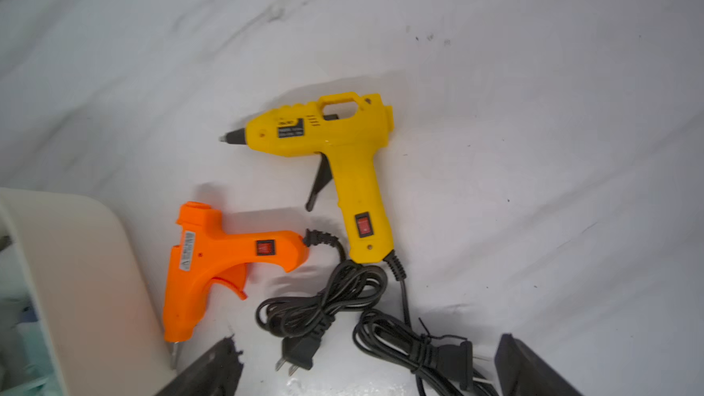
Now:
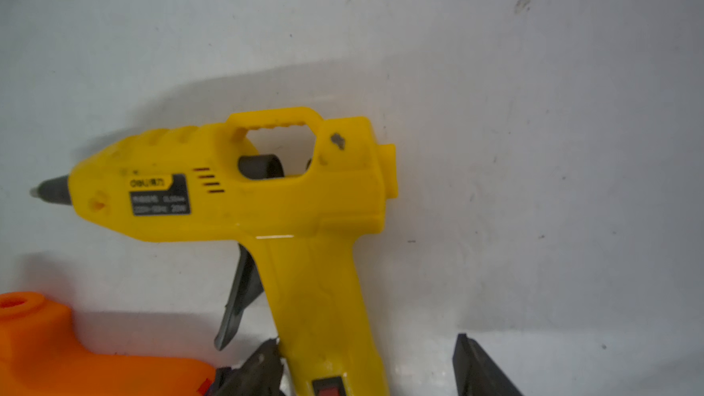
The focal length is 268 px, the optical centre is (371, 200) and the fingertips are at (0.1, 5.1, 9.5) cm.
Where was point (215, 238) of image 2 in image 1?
[311, 152]
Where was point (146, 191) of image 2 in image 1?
[285, 126]
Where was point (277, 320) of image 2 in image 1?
[337, 187]
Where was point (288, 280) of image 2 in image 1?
[345, 165]
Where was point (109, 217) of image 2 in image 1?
[265, 141]
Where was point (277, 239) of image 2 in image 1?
[341, 144]
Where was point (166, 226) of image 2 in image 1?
[292, 143]
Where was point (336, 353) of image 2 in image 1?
[366, 200]
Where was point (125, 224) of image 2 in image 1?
[272, 145]
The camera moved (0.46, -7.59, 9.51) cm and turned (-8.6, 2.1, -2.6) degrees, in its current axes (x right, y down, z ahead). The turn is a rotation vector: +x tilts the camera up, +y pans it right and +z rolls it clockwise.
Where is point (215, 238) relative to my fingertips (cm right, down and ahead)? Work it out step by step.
In image 1: (311, 152)
Lens distortion: small
Without the rotation = (311, 152) rotated by (8.6, -2.1, 2.6) degrees = (301, 105)
Shift in y = 105 − 238 = -133 px
Pixels from centre = 105 − 200 = -95 px
Depth = (focal length × move down − pixels from centre × move ahead) / shift = (268 × (-7.59) − (-95) × 9.51) / (-133) = (-2034.12 − (-903.45)) / (-133) = -1130.67 / (-133) = 8.5 cm
Right of the camera = (x − centre x) × depth / focal length = (215 − 371) × 8.5 / 268 = -4.9 cm
Down from the camera = (y − centre y) × depth / focal length = (238 − 200) × 8.5 / 268 = 1.2 cm
Offset = (right, down, depth) − fingertips = (-4.9, 1.2, 8.5) − (0.1, 5.1, 9.5) = (-5.0, -3.9, -1.0) cm
Between the fingers? no
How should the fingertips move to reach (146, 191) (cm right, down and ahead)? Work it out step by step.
In image 1: (285, 126)
Lens distortion: small
Without the rotation = (285, 126) rotated by (8.6, -2.1, 2.6) degrees = (273, 75)
Shift in x = 273 − 146 = 127 px
Pixels from centre = 273 − 371 = -98 px
Depth = (focal length × move right − pixels from centre × move ahead) / shift = (268 × 0.46 − (-98) × 9.51) / 127 = (123.28 − (-931.98)) / 127 = 1055.26 / 127 = 8.3 cm
Right of the camera = (x − centre x) × depth / focal length = (146 − 371) × 8.3 / 268 = -7.0 cm
Down from the camera = (y − centre y) × depth / focal length = (191 − 200) × 8.3 / 268 = -0.3 cm
Offset = (right, down, depth) − fingertips = (-7.0, -0.3, 8.3) − (0.1, 5.1, 9.5) = (-7.1, -5.4, -1.2) cm
Between the fingers? no
